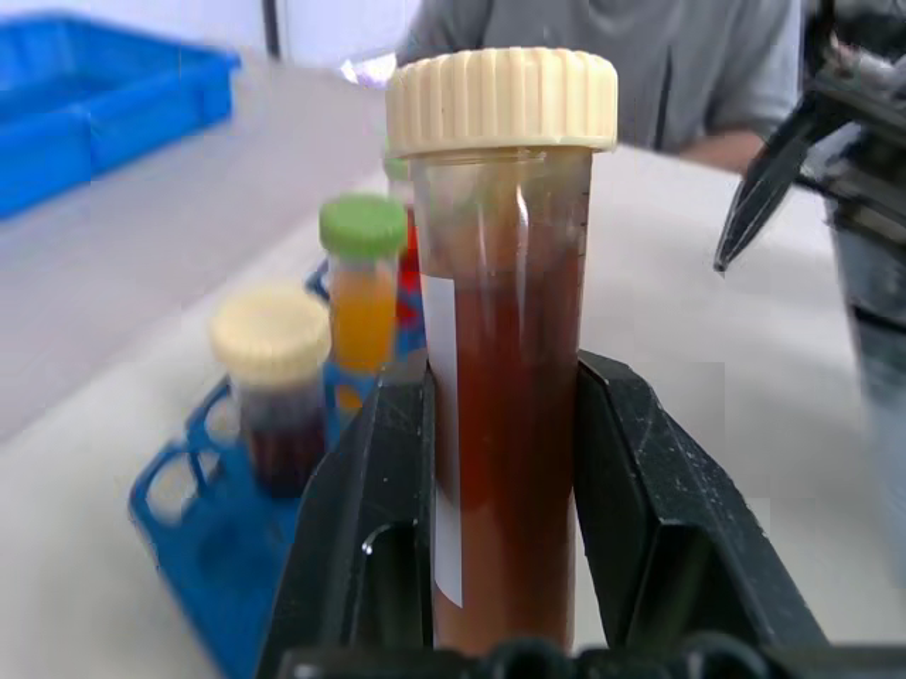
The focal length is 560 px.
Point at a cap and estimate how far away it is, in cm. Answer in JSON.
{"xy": [507, 98], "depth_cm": 6.9}
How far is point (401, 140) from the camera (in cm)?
7.7
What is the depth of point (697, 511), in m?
0.060
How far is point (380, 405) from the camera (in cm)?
7.7
